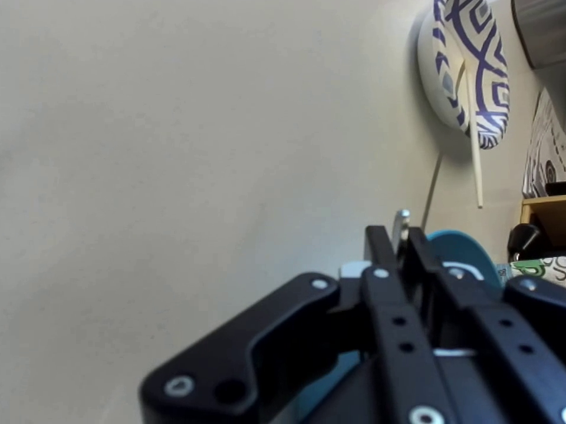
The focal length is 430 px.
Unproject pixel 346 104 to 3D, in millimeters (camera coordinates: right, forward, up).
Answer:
(42, 281, 71)

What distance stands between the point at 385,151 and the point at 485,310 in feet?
0.733

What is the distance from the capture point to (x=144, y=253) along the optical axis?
179 mm

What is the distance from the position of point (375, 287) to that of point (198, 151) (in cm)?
11.5

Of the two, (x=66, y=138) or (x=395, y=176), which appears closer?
(x=66, y=138)

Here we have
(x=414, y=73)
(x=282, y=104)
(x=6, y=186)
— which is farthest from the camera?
(x=414, y=73)

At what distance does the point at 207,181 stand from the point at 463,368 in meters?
0.143

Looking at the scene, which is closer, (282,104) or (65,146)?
(65,146)

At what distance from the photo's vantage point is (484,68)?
40.7 cm

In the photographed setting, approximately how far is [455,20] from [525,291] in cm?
35.1

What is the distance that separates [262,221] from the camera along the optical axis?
22.3 centimetres

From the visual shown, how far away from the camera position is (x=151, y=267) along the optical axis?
0.180 meters

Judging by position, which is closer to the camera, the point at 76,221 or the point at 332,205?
the point at 76,221

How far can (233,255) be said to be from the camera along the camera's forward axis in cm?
20.9

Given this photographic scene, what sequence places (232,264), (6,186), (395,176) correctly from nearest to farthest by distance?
1. (6,186)
2. (232,264)
3. (395,176)

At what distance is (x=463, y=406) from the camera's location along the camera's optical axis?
0.255ft

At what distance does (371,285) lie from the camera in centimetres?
12.0

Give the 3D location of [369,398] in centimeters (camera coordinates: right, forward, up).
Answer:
(1.6, 8.0, -3.5)

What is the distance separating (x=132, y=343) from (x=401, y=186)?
0.220m

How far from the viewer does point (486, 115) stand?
396mm

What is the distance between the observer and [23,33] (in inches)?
6.20

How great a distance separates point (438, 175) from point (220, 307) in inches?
9.57

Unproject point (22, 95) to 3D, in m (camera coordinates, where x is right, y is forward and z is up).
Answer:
(-0.089, 0.155, 0.040)
